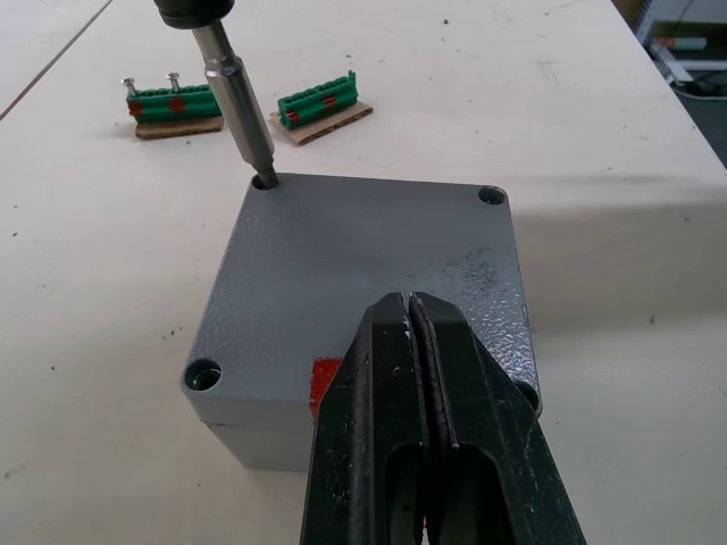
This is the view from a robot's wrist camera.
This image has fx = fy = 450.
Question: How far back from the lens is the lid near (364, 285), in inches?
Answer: 4.4 in

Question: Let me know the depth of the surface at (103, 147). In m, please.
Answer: 0.231 m

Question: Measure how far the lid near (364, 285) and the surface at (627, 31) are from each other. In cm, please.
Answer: 34.5 cm

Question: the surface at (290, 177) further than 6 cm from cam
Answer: yes

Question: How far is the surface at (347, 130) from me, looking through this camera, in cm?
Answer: 24.4 cm

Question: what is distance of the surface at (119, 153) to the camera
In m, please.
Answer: 0.228 m

